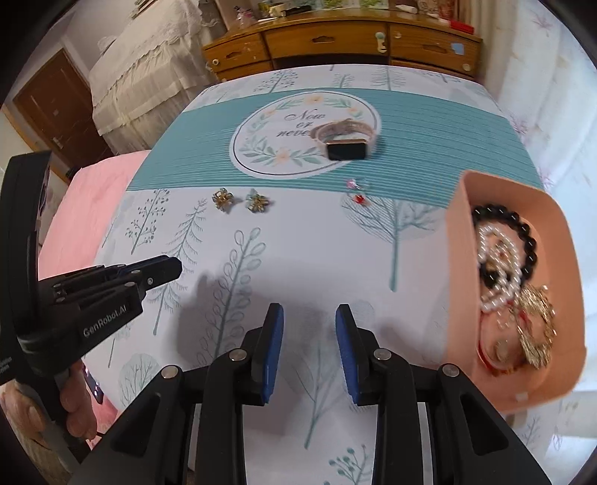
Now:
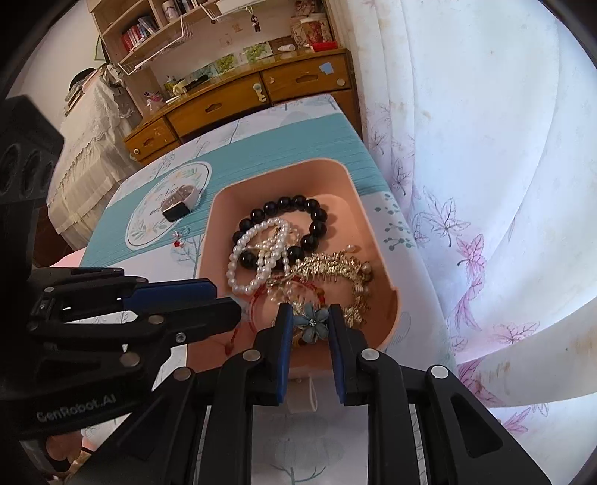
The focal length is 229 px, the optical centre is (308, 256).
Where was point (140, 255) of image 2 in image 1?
[274, 190]
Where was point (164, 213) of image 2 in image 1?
[329, 146]
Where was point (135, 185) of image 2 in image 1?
[233, 94]
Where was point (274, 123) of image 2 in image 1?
[440, 92]
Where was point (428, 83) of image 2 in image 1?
out of view
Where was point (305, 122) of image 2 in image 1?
[477, 110]
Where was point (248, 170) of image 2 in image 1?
[437, 140]
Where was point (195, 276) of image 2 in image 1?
[397, 260]
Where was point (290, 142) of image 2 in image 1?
[472, 128]
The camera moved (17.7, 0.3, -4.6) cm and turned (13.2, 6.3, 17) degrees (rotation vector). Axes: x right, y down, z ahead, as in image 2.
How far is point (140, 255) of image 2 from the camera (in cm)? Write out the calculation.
In image 1: (274, 190)
Lens distortion: too large to triangulate
Depth by eye: about 27.4 cm
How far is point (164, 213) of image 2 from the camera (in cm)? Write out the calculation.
In image 1: (329, 146)
Lens distortion: too large to triangulate
Depth by eye: about 27.7 cm
